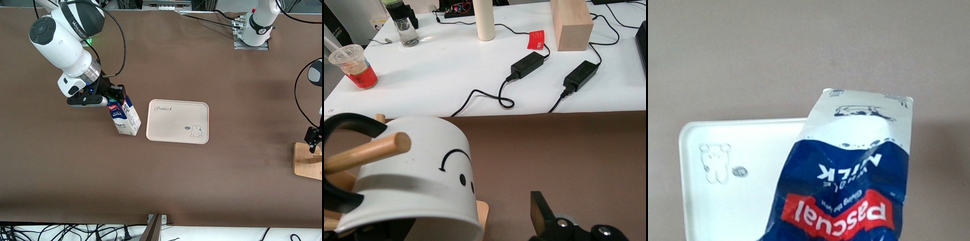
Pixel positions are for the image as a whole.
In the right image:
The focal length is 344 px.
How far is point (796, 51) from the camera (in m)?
0.489
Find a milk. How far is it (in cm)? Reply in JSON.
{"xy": [842, 189], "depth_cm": 15.2}
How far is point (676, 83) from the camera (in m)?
0.559
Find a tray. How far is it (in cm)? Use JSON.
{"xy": [726, 189], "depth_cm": 54.2}
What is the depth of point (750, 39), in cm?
51.0
